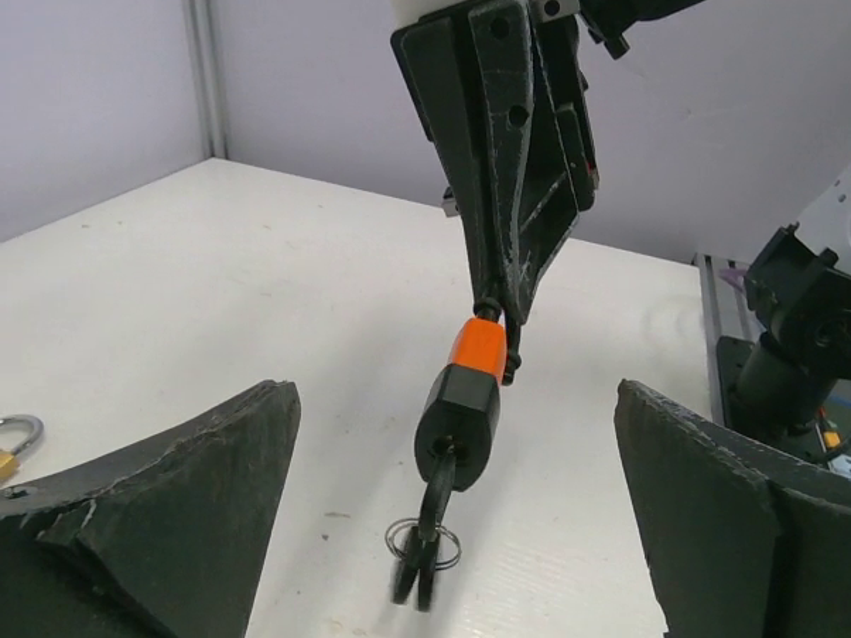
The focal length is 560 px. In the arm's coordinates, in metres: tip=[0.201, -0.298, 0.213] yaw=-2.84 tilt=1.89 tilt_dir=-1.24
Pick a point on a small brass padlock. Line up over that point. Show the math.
Small brass padlock: pixel (30, 423)
Where the gripper would land: (447, 446)
Gap right in the image ≈ -0.268 m
Gap up in the image ≈ 0.154 m
Image right, in the arm's axes = (cos(yaw), sin(yaw)) = (cos(-2.84), sin(-2.84)) = (-0.955, -0.297)
Image up, in the arm's axes = (-sin(yaw), cos(yaw)) = (0.297, -0.955)
Move = gap right × image right + gap up × image up = -0.268 × (-0.955, -0.297) + 0.154 × (0.297, -0.955) = (0.302, -0.067) m
New position = tip + move = (0.201, -0.298) + (0.302, -0.067) = (0.503, -0.365) m
Length of the move = √(0.302² + (-0.067)²) = 0.309 m
Lined up already (within 0.02 m)? 0.309 ≥ 0.02, so no
